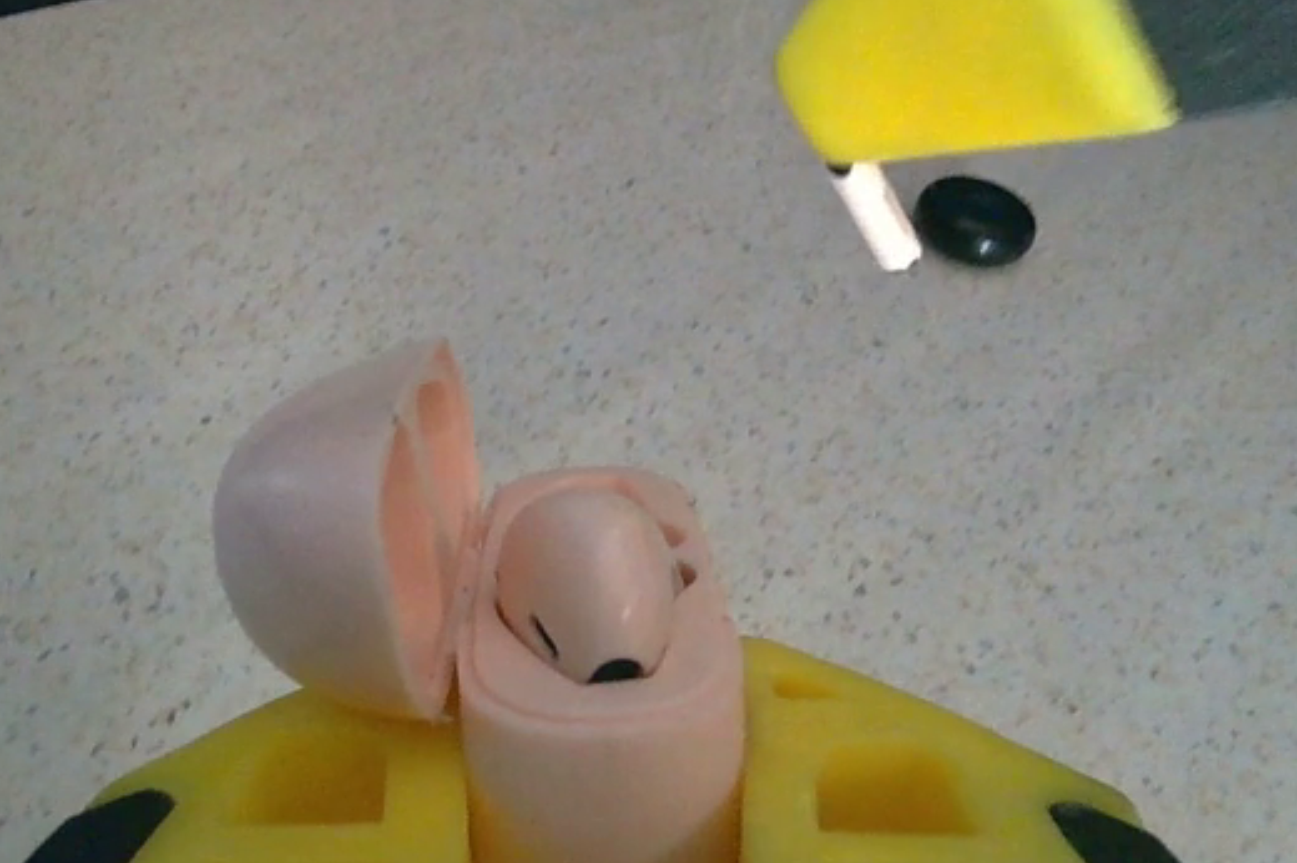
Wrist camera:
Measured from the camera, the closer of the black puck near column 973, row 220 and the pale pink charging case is the pale pink charging case.
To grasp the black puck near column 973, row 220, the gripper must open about 0.048 m.
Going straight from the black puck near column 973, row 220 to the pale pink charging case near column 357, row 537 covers 0.376 m.
